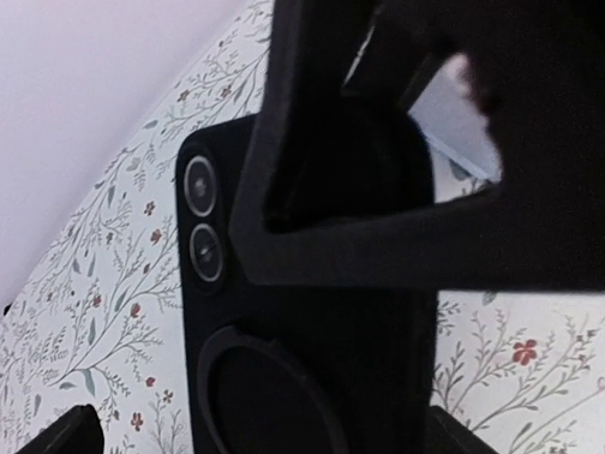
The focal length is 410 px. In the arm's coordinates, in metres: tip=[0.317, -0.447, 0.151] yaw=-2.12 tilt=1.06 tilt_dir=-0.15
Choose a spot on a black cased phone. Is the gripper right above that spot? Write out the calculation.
Black cased phone: pixel (306, 360)
Going straight down, the gripper lands at: (255, 430)
Gap right in the picture ~ 0.020 m
Gap up in the picture ~ 0.015 m
Picture right, in the arm's axes = (cos(yaw), sin(yaw)) = (cos(-2.12), sin(-2.12)) = (-0.522, -0.853)
Picture up, in the arm's axes = (-sin(yaw), cos(yaw)) = (0.853, -0.522)
Move = gap right * picture right + gap up * picture up = 0.020 * (-0.522, -0.853) + 0.015 * (0.853, -0.522) = (0.002, -0.025) m
Target = tip + move = (0.317, -0.447) + (0.002, -0.025) = (0.319, -0.472) m
Distance to move = sqrt(0.002**2 + (-0.025)**2) = 0.025 m
Lined up (within 0.02 m)? 0.025 >= 0.02, so no
